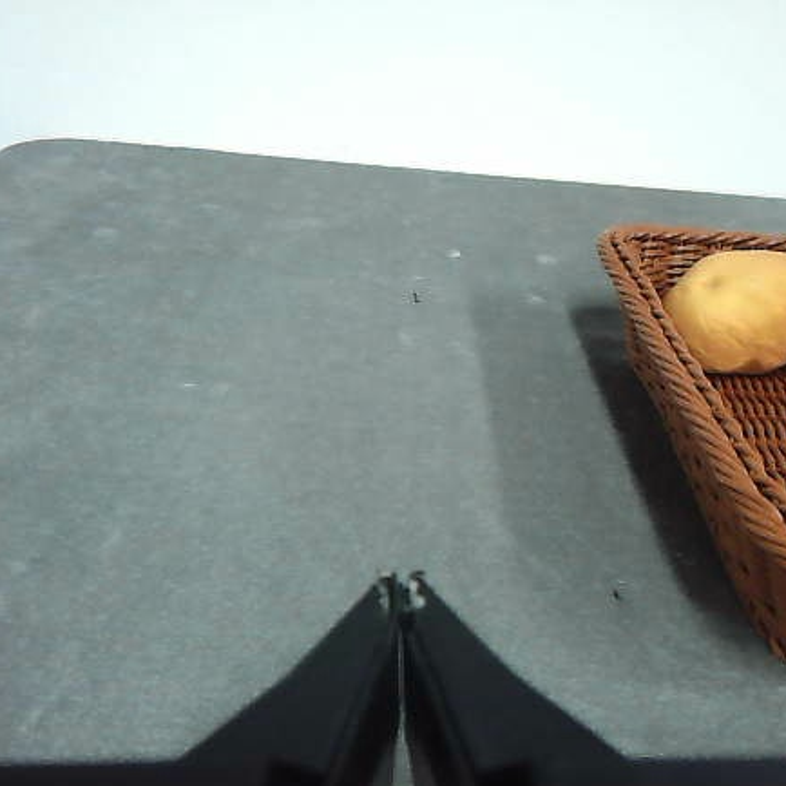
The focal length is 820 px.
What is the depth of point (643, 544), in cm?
32.3
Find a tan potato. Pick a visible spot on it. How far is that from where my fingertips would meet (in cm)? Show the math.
Where the fingertips would meet: pixel (400, 602), depth ≈ 13.3 cm
Tan potato: pixel (752, 312), depth ≈ 39.0 cm
Ahead = object depth - fingertip depth = 39.0 - 13.3 = 25.7 cm
Right of the fingertips ≈ 16.6 cm
Down from the fingertips ≈ -8.5 cm
Straight-line distance = √(ahead² + right² + down²) = √(25.7² + 16.6² + (-8.5)²) = 31.8 cm
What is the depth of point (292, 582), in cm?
28.9
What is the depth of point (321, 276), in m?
0.51
